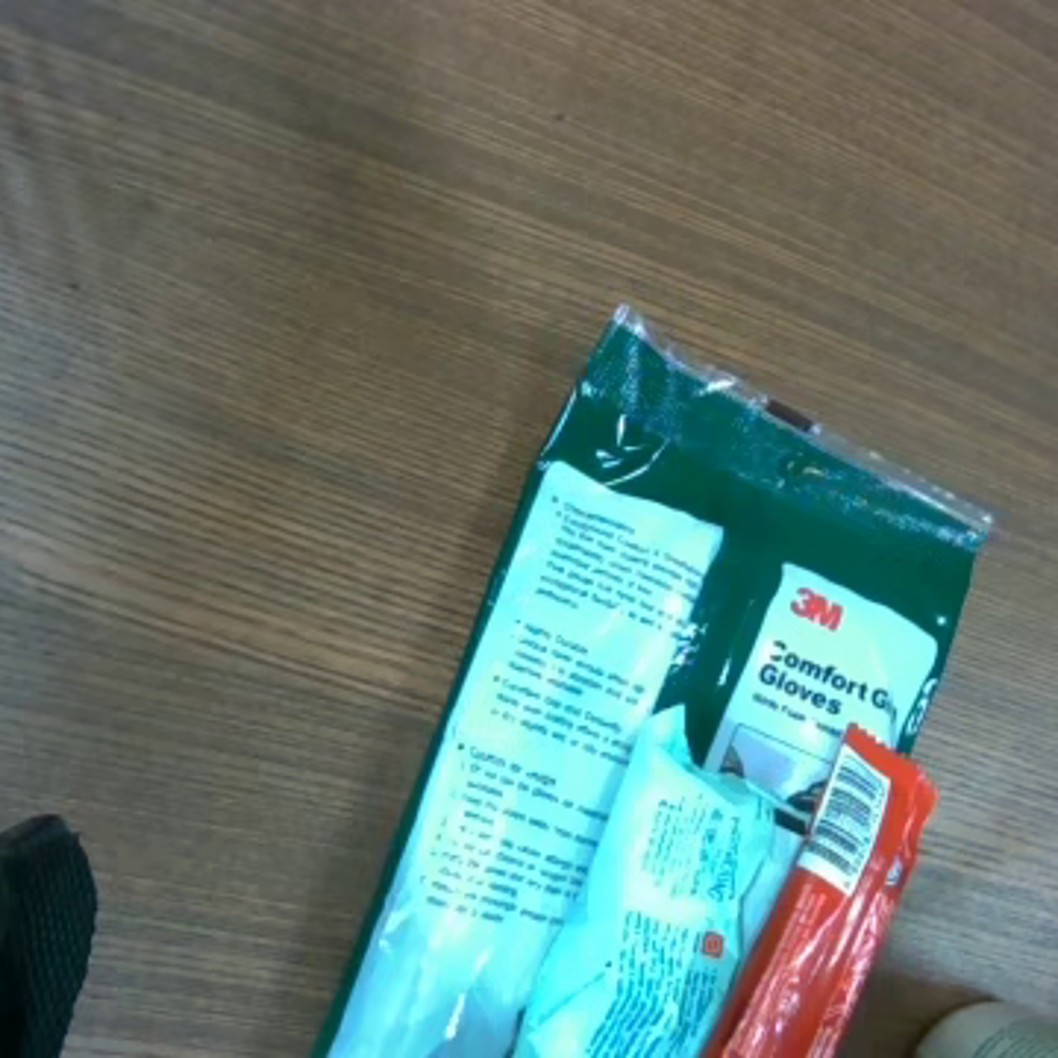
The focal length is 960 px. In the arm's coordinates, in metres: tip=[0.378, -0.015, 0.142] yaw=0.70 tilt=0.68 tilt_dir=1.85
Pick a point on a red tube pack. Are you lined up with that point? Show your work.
Red tube pack: pixel (818, 941)
Going straight down, the gripper lands at: (391, 754)
Offset right in the image ~ 0.092 m
Offset up in the image ~ -0.040 m
Image right, in the arm's axes = (cos(yaw), sin(yaw)) = (cos(0.70), sin(0.70)) = (0.765, 0.644)
Image up, in the arm's axes = (-sin(yaw), cos(yaw)) = (-0.644, 0.765)
Move = offset right * image right + offset up * image up = 0.092 * (0.765, 0.644) + (-0.040) * (-0.644, 0.765) = (0.096, 0.029) m
New position = tip + move = (0.378, -0.015) + (0.096, 0.029) = (0.474, 0.014) m
Distance to move = sqrt(0.096**2 + 0.029**2) = 0.100 m
Lined up (within 0.02 m)? 0.100 >= 0.02, so no
